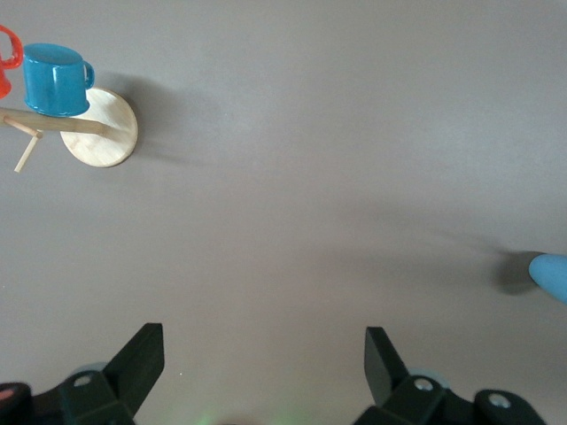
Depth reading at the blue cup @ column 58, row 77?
The camera is 0.422m from the blue cup @ column 58, row 77.
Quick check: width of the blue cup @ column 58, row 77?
0.088m wide.
